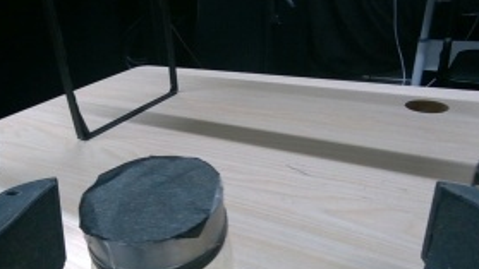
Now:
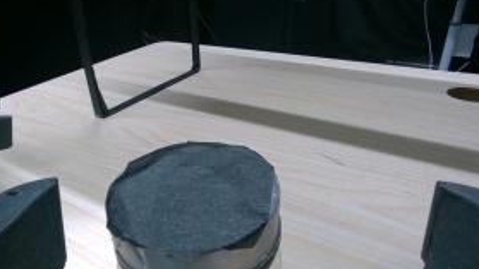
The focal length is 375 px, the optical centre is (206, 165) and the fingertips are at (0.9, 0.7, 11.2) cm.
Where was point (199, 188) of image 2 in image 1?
[155, 192]
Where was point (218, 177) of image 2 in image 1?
[173, 183]
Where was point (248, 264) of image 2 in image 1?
[196, 252]
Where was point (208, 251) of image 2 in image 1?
[160, 240]
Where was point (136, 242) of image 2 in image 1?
[102, 236]
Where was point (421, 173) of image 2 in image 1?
[377, 180]
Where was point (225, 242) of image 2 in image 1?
[174, 233]
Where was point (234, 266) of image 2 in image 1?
[184, 253]
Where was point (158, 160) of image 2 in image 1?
[124, 172]
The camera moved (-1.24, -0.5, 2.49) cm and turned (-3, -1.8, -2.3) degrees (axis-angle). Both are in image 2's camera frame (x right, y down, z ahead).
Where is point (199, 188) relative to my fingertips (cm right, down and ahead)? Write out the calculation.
Match in image 1: (155, 192)
Lens distortion: small
Corrected for the turn = (155, 192) rotated by (3, 1.8, 2.3) degrees = (166, 170)
Shift in x = 166 - 199 = -33 px
Pixels from centre = 166 - 206 = -40 px
Depth = (focal length * move right - pixels from centre * move ahead) / shift = (375 * (-1.24) - (-40) * 2.49) / (-33) = (-465 - (-99.6)) / (-33) = -365.4 / (-33) = 11.1 cm
Right of the camera = (x - centre x) * depth / focal length = (199 - 206) * 11.1 / 375 = -0.2 cm
Down from the camera = (y - centre y) * depth / focal length = (188 - 165) * 11.1 / 375 = 0.7 cm
From the fingertips = (right, down, depth) - fingertips = (-0.2, 0.7, 11.1) - (0.9, 0.7, 11.2) = (-1.1, 0.0, -0.1) cm
Between the fingers? yes
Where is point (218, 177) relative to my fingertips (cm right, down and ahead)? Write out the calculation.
Match in image 1: (173, 183)
Lens distortion: small
Corrected for the turn = (173, 183) rotated by (3, 1.8, 2.3) degrees = (185, 162)
Shift in x = 185 - 218 = -33 px
Pixels from centre = 185 - 206 = -21 px
Depth = (focal length * move right - pixels from centre * move ahead) / shift = (375 * (-1.24) - (-21) * 2.49) / (-33) = (-465 - (-52.29)) / (-33) = -412.71 / (-33) = 12.5 cm
Right of the camera = (x - centre x) * depth / focal length = (218 - 206) * 12.5 / 375 = 0.4 cm
Down from the camera = (y - centre y) * depth / focal length = (177 - 165) * 12.5 / 375 = 0.4 cm
From the fingertips = (right, down, depth) - fingertips = (0.4, 0.4, 12.5) - (0.9, 0.7, 11.2) = (-0.5, -0.3, 1.3) cm
Between the fingers? maybe
